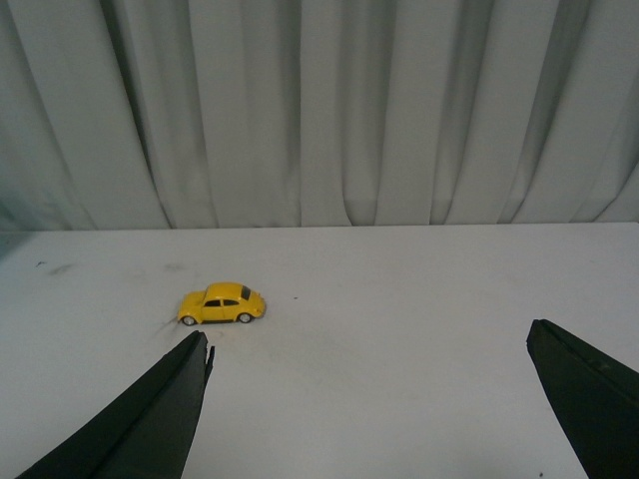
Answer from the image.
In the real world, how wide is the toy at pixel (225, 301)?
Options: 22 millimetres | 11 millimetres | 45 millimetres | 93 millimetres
45 millimetres
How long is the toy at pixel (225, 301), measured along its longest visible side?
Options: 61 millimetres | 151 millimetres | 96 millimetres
96 millimetres
